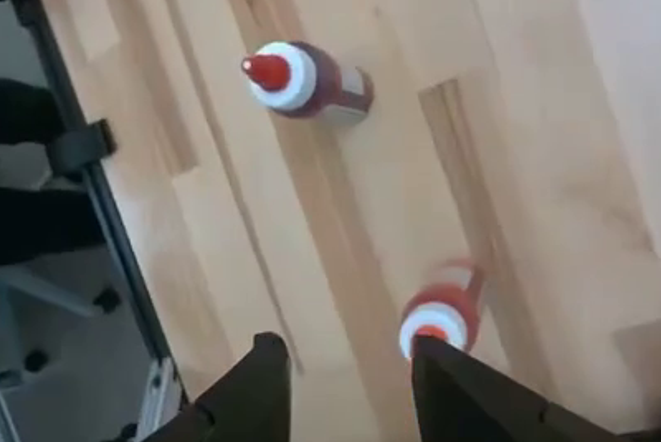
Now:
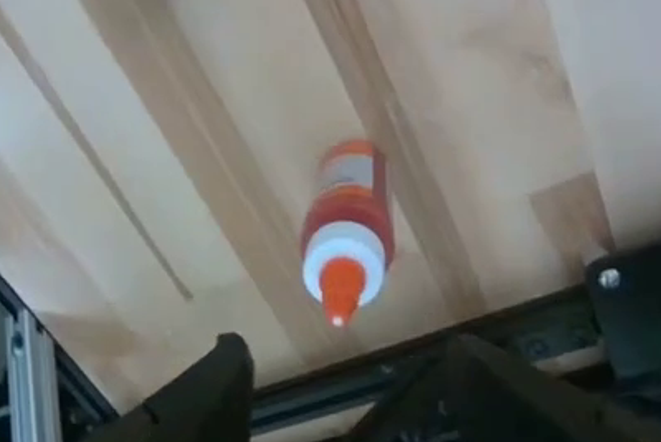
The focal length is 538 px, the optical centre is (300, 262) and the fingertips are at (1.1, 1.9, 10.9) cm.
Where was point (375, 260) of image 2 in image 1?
[457, 331]
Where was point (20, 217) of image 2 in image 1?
[190, 285]
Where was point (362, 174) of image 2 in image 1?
[460, 278]
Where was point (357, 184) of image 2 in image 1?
[454, 282]
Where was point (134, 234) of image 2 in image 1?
[272, 312]
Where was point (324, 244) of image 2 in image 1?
[417, 316]
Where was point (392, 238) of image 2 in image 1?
[477, 327]
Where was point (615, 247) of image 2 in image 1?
out of view
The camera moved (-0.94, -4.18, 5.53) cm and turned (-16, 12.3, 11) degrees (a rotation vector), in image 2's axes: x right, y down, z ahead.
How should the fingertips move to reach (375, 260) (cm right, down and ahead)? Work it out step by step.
Same point in image 1: (457, 331)
Lens distortion: small
Corrected for the turn = (457, 331) rotated by (16, -12.3, -11) degrees = (334, 161)
Shift in y = 161 - 260 = -99 px
Pixels from centre = 161 - 262 = -101 px
Depth = (focal length * move down - pixels from centre * move ahead) / shift = (538 * (-4.18) - (-101) * 5.53) / (-99) = (-2248.84 - (-558.53)) / (-99) = -1690.31 / (-99) = 17.1 cm
Right of the camera = (x - centre x) * depth / focal length = (375 - 300) * 17.1 / 538 = 2.4 cm
Down from the camera = (y - centre y) * depth / focal length = (260 - 262) * 17.1 / 538 = -0.1 cm
Offset = (right, down, depth) - fingertips = (2.4, -0.1, 17.1) - (1.1, 1.9, 10.9) = (1.3, -2.0, 6.2) cm
Is that point where the fingertips would close? no
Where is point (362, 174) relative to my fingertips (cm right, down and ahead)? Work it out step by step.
Same point in image 1: (460, 278)
Lens distortion: small
Corrected for the turn = (460, 278) rotated by (16, -12.3, -11) degrees = (329, 107)
Shift in y = 107 - 174 = -67 px
Pixels from centre = 107 - 262 = -155 px
Depth = (focal length * move down - pixels from centre * move ahead) / shift = (538 * (-4.18) - (-155) * 5.53) / (-67) = (-2248.84 - (-857.15)) / (-67) = -1391.69 / (-67) = 20.8 cm
Right of the camera = (x - centre x) * depth / focal length = (362 - 300) * 20.8 / 538 = 2.4 cm
Down from the camera = (y - centre y) * depth / focal length = (174 - 262) * 20.8 / 538 = -3.4 cm
Offset = (right, down, depth) - fingertips = (2.4, -3.4, 20.8) - (1.1, 1.9, 10.9) = (1.3, -5.3, 9.9) cm
Is that point where the fingertips would close? no
